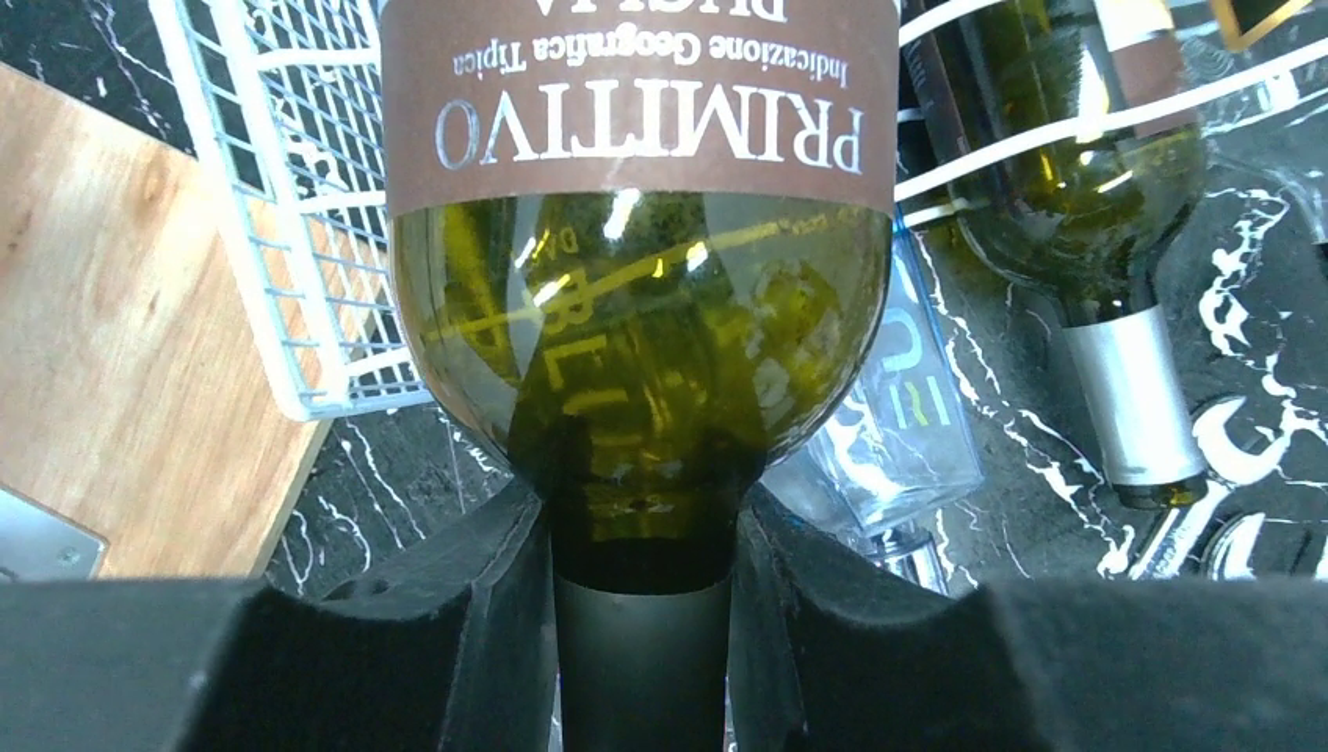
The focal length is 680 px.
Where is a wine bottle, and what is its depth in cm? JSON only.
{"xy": [642, 144], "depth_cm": 7.9}
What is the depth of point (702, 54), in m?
0.078
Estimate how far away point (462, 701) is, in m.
0.061
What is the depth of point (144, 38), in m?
0.306
